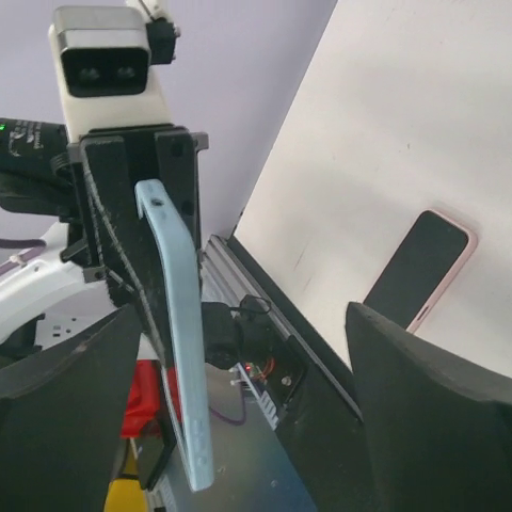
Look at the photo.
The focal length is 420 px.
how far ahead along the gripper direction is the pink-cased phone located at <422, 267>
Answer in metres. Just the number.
0.199
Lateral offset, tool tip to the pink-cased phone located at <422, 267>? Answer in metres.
right 0.192
